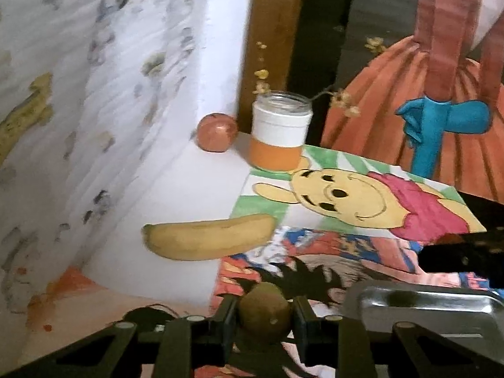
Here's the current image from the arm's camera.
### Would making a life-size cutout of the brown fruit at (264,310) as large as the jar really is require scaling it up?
Yes.

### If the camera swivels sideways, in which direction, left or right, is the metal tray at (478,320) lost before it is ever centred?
Left.

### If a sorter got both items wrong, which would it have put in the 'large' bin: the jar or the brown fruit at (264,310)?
The brown fruit.

